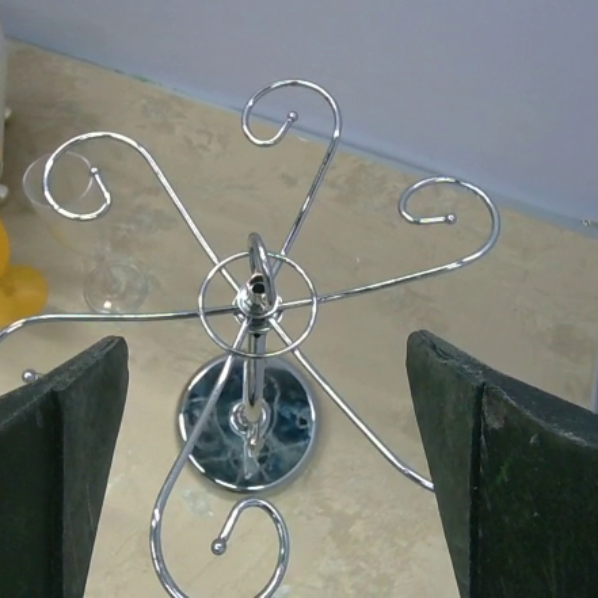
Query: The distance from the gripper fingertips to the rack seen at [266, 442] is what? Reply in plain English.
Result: Looks like 39.5 cm.
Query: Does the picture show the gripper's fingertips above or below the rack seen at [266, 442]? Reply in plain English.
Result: The gripper's fingertips appear above the rack seen at [266, 442] in the picture.
